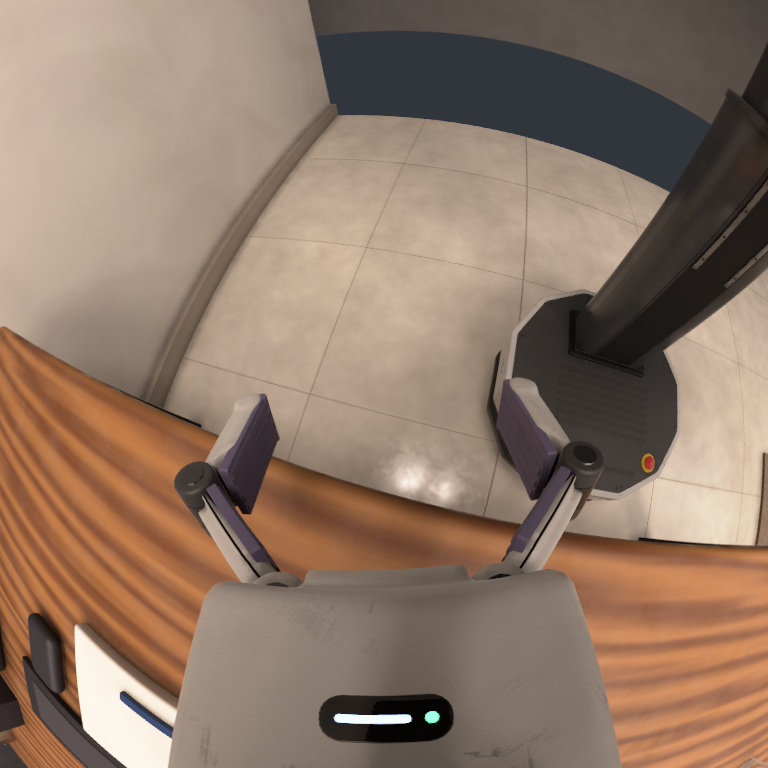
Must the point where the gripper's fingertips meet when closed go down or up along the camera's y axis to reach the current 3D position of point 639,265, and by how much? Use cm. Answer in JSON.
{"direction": "up", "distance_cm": 22.0}

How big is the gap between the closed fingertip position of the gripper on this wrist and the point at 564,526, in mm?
83

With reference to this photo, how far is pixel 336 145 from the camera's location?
1.468m

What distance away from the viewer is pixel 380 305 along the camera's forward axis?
1101mm

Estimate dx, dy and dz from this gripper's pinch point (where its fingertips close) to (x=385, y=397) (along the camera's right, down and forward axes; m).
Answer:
(0.004, 0.030, 0.861)

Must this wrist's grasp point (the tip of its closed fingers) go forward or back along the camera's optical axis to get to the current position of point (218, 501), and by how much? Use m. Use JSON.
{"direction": "back", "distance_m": 0.053}

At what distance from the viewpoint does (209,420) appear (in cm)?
101.9

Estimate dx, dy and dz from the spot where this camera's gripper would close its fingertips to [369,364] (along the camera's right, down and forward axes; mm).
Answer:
(-46, -72, 899)

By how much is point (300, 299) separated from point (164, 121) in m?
0.829

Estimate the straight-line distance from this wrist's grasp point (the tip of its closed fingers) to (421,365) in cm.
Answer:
89.5

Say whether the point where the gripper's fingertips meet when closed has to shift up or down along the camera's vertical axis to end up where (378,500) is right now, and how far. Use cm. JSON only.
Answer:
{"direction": "down", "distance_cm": 6.1}

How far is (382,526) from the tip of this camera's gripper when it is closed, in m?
0.093

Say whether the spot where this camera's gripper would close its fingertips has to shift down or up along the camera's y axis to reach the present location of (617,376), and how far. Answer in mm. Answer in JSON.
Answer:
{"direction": "up", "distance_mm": 30}

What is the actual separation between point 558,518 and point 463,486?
874 millimetres

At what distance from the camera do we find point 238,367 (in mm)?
1072

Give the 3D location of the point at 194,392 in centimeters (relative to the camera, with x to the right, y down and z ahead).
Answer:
(-68.1, 3.1, 105.8)

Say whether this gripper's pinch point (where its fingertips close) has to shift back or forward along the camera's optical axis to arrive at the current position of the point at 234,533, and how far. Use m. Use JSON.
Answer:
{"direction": "back", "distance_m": 0.062}

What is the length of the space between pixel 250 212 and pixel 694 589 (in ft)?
5.435

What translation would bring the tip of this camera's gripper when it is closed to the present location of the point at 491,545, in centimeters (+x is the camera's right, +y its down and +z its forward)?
(6.5, 8.8, 4.3)

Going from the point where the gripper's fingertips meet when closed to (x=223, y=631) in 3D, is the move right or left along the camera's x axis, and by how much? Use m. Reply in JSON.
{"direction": "left", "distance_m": 0.028}
